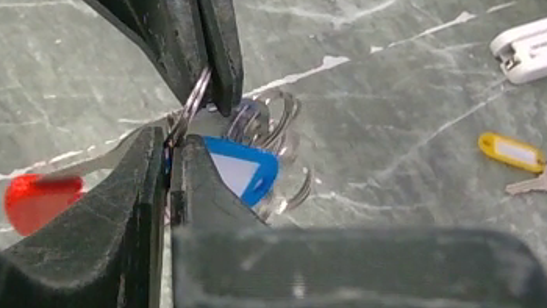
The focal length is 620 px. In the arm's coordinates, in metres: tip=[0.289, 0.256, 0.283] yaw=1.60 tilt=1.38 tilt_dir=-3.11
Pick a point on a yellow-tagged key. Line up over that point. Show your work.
Yellow-tagged key: pixel (514, 152)
Going straight down, the gripper lands at: (184, 138)
Error right in the image ≈ 0.236 m
Error up in the image ≈ 0.101 m (as if seen from straight overhead; perspective puts the point's pixel below the landing spot)
Image right, in the arm's axes = (cos(yaw), sin(yaw)) = (cos(1.60), sin(1.60)) = (-0.029, 1.000)
Image up, in the arm's axes = (-sin(yaw), cos(yaw)) = (-1.000, -0.029)
Move = error right × image right + error up × image up = 0.236 × (-0.029, 1.000) + 0.101 × (-1.000, -0.029) = (-0.108, 0.233) m
New position = tip + move = (0.289, 0.256) + (-0.108, 0.233) = (0.181, 0.489) m
Distance to move = √((-0.108)² + 0.233²) = 0.257 m
Lined up before moving (within 0.02 m)? 0.257 ≥ 0.02, so no
